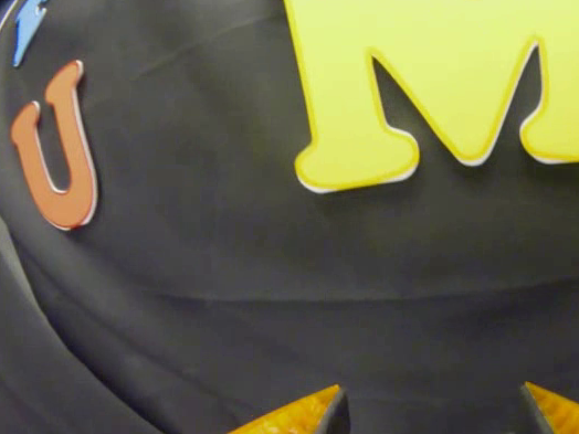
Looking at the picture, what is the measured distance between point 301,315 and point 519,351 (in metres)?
0.317

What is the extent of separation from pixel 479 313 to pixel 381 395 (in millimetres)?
268

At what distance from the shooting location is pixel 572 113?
23.0 centimetres

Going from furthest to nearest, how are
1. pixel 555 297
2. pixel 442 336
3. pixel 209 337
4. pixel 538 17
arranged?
pixel 209 337 > pixel 442 336 > pixel 555 297 > pixel 538 17

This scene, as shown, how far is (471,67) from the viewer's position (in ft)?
0.841

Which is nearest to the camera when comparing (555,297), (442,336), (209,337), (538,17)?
(538,17)

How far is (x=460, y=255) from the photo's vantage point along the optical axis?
13.79 inches

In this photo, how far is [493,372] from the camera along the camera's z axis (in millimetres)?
412

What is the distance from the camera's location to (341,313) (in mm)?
452

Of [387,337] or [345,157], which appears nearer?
[345,157]

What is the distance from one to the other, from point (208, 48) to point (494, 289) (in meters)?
0.471

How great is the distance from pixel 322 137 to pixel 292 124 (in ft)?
0.125

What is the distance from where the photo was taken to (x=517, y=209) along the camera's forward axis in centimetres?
30.1

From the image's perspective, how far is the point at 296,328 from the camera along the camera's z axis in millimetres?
501

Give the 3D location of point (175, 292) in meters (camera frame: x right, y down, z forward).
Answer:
(-0.204, 0.131, 0.569)

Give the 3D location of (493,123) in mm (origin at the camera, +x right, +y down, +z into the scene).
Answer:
(171, -102, 269)

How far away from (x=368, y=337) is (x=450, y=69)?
0.394 m

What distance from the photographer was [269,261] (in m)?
0.456

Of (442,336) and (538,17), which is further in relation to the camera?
(442,336)

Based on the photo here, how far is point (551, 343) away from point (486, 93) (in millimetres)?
392

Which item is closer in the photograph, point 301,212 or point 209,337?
point 301,212

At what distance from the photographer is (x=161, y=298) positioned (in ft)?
1.954

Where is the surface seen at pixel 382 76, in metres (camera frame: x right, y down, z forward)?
(0.072, -0.148, 0.295)
